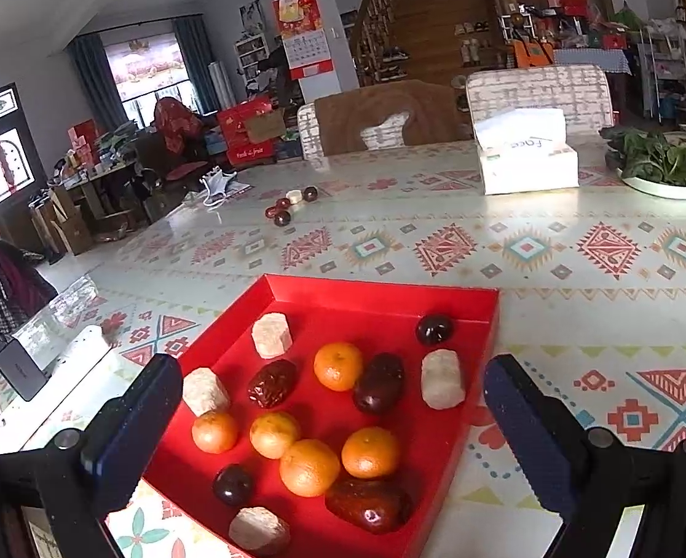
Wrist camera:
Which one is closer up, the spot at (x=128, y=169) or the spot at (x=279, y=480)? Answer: The spot at (x=279, y=480)
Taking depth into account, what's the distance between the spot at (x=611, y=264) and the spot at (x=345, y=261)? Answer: About 295 millimetres
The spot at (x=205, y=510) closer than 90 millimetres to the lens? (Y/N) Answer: N
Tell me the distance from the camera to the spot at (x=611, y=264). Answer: About 300 millimetres
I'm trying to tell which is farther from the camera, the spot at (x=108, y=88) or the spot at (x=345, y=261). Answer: The spot at (x=108, y=88)
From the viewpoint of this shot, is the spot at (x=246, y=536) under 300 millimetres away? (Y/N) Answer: Y
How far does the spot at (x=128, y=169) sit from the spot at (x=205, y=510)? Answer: About 3987 millimetres
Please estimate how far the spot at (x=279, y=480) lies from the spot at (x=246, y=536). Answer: About 51 millimetres
